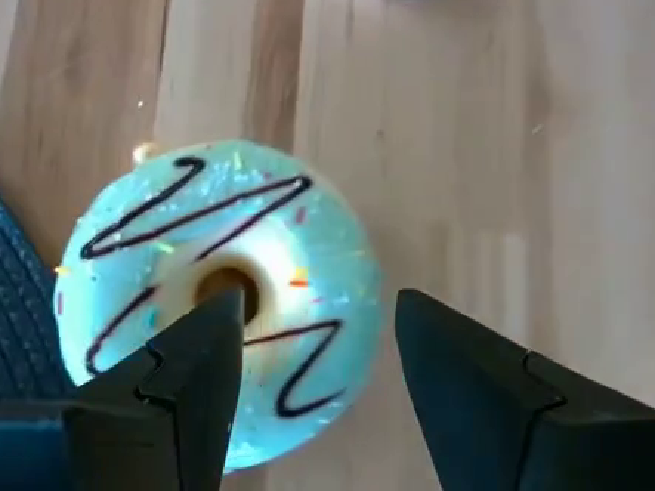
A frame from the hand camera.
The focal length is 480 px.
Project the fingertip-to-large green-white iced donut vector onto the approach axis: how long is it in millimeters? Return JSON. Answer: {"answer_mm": 8}
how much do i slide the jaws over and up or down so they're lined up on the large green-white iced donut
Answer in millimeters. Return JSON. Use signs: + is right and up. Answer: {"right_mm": -26, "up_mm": 21}
